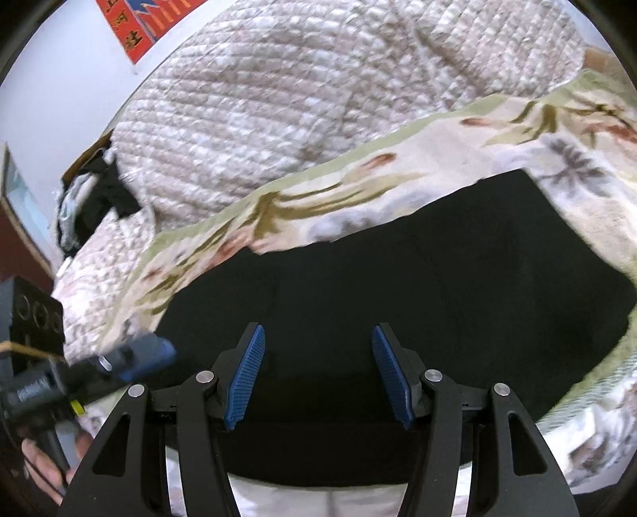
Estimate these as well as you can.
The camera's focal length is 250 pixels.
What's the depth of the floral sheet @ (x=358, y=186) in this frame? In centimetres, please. 30.6
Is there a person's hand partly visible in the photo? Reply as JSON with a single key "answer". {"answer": "yes"}
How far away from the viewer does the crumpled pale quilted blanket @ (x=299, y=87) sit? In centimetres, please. 37.9
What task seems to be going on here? Handling or folding fabric on a bed
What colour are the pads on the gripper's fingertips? The fingertip pads are blue.
